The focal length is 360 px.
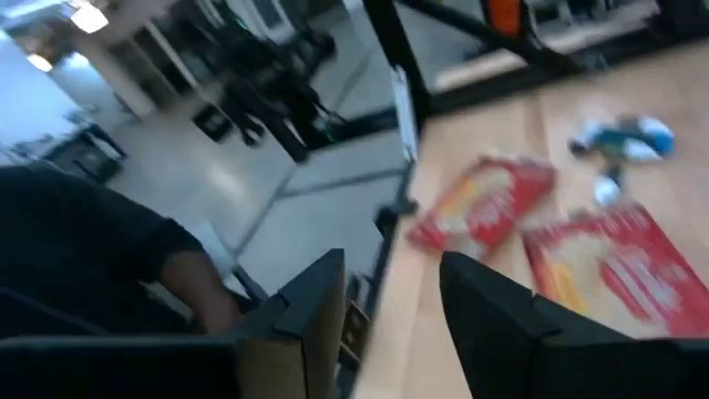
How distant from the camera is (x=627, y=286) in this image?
0.27 meters

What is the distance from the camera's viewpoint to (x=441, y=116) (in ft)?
2.08

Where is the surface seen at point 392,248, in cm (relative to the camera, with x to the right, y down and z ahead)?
(4.6, 5.9, 44.3)

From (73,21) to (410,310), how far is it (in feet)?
18.65

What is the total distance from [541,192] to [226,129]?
466 millimetres

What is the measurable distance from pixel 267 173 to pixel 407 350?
286.6cm

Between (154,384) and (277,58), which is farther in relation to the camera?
(277,58)

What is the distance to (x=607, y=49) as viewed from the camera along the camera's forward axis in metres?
0.51

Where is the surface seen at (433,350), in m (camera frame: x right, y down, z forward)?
(0.071, 0.135, 0.323)

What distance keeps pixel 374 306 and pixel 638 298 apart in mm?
232

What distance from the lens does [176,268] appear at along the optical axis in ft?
1.59

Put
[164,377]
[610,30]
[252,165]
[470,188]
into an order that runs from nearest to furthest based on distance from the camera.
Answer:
[164,377]
[470,188]
[610,30]
[252,165]

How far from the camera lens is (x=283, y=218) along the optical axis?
236.0cm

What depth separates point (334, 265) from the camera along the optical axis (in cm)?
9.2

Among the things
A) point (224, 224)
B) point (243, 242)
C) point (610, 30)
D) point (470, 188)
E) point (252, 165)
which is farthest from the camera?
point (252, 165)

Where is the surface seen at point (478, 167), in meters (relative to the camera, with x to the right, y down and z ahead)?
(0.158, -0.043, 0.462)

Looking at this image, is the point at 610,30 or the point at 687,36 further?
the point at 610,30

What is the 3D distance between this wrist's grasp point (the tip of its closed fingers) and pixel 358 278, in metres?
0.31

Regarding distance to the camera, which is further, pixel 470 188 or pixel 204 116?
pixel 204 116

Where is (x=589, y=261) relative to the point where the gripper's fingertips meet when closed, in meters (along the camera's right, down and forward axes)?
(0.189, 0.032, 0.194)

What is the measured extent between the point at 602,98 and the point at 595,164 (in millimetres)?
136

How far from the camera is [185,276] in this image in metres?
0.48

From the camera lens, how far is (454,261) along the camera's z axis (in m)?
0.10

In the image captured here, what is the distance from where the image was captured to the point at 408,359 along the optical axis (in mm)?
328

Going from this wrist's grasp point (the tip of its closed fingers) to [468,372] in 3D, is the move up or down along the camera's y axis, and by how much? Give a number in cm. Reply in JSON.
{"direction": "down", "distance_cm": 2.3}

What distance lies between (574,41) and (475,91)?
0.17 meters

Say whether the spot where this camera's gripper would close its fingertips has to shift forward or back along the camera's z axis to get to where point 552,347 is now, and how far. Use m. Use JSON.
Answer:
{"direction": "back", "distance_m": 0.054}
